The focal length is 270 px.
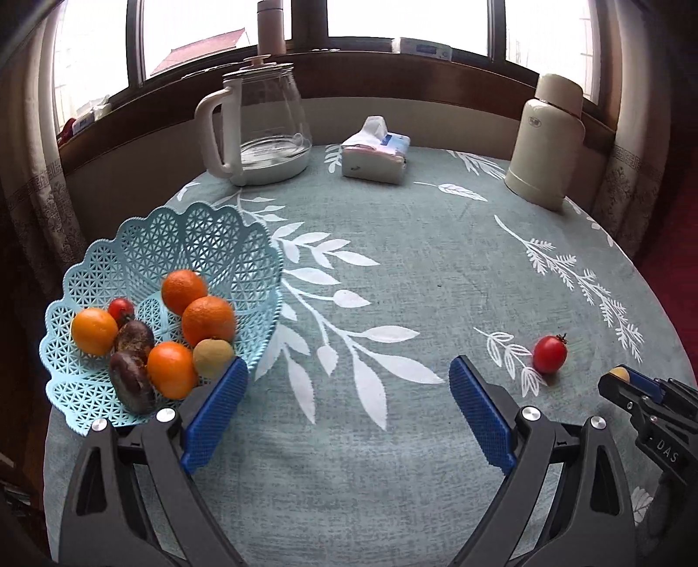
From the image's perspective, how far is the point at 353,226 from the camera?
0.287 meters

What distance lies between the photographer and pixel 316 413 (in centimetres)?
15.2

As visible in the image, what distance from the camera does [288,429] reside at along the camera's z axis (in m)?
0.142

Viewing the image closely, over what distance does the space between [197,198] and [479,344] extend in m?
0.402

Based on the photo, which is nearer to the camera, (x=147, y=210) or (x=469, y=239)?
(x=469, y=239)

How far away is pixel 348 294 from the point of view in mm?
221

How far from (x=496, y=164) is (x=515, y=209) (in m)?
0.224

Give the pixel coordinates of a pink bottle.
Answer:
(271, 26)

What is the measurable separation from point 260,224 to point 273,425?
0.476ft

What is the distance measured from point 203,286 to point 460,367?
184mm

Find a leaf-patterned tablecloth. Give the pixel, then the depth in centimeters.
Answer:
[392, 271], 24.2 centimeters

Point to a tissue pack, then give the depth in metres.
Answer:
(376, 152), 0.352 metres

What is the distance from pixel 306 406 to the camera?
155 mm

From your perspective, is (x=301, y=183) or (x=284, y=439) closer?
(x=284, y=439)

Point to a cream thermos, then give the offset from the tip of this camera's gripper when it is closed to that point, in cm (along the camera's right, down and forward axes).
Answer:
[547,142], offset (32.6, -26.7, 16.6)

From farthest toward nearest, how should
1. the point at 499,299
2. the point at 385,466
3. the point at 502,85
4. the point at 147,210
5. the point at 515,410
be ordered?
the point at 147,210, the point at 502,85, the point at 499,299, the point at 385,466, the point at 515,410

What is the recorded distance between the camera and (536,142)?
313 mm

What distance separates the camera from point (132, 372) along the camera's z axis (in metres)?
0.116

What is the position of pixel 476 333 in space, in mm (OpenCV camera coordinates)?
(104, 38, 194)

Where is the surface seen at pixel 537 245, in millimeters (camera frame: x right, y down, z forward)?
(241, -51, 274)

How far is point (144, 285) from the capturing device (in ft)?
0.679

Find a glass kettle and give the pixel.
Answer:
(261, 127)
